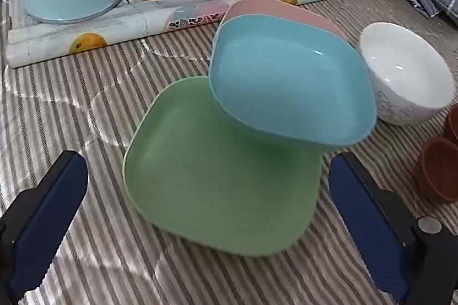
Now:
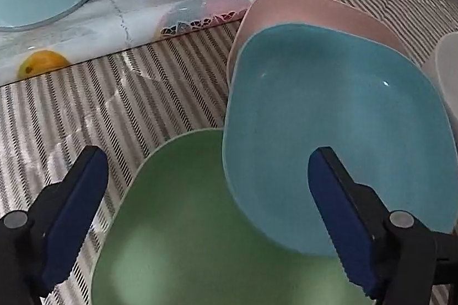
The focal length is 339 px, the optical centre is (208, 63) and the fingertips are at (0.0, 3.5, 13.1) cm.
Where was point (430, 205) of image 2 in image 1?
[353, 131]
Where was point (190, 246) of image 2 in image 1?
[190, 148]
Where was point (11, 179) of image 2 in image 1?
[64, 115]
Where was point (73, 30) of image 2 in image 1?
[108, 22]
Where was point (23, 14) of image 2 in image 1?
[71, 11]
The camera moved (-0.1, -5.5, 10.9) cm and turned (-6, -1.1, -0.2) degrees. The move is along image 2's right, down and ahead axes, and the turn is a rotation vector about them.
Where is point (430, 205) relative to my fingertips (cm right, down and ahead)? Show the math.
Same point in image 1: (353, 131)
Lens distortion: too large to triangulate
Depth ≈ 14.2 cm
Right of the camera ≈ 12.0 cm
Down from the camera ≈ 7.7 cm
Offset = (right, down, depth) - fingertips = (12.0, 7.7, 14.2) - (0.0, 3.5, 13.1) = (12.0, 4.2, 1.1) cm
Would closing now pinch that exact spot? no
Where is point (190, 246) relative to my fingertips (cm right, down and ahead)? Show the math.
Same point in image 1: (190, 148)
Lens distortion: too large to triangulate
Depth ≈ 16.2 cm
Right of the camera ≈ -0.9 cm
Down from the camera ≈ 9.8 cm
Offset = (right, down, depth) - fingertips = (-0.9, 9.8, 16.2) - (0.0, 3.5, 13.1) = (-0.9, 6.3, 3.1) cm
Would closing now pinch that exact spot? no
